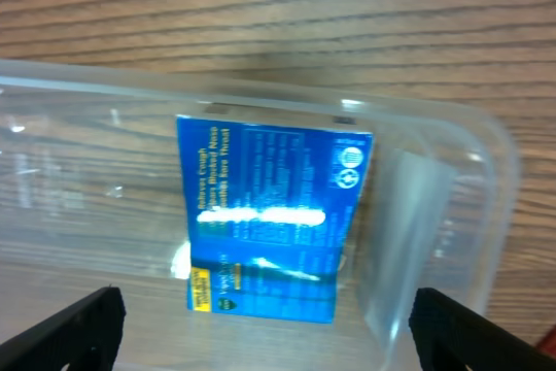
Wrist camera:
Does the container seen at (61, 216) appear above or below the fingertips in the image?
above
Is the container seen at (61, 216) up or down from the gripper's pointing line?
down
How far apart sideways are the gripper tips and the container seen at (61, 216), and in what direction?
12.8cm left
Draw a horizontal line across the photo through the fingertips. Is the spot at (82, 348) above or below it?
below
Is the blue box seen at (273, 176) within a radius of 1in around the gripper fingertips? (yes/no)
no
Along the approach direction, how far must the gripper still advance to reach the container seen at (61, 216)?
10.9cm
